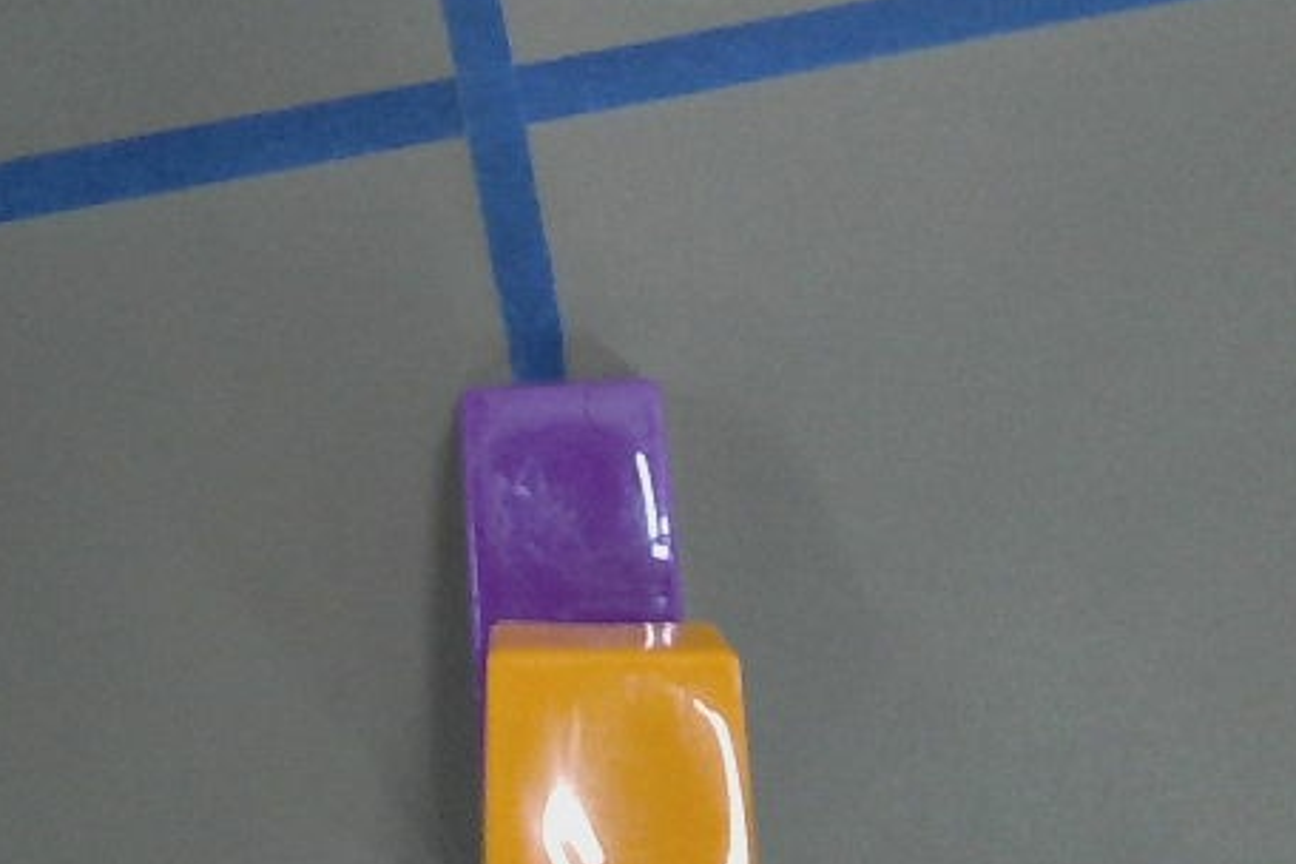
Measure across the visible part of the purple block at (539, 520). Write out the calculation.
Real size ≈ 3.1 cm
Edges: (468, 525), (672, 513)
Size in pixels = √((672 - 468)² + (525 - 513)²) = 204 px
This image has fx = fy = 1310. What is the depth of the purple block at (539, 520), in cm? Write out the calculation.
Distance = focal length · real size / size in pixels = 1310 · 3.1 / 204 = 19.9 cm
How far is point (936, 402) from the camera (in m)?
0.22
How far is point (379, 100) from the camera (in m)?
0.22
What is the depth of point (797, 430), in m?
0.22
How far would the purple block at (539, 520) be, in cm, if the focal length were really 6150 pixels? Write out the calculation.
Distance = focal length · real size / size in pixels = 6150 · 3.1 / 204 = 93.5 cm
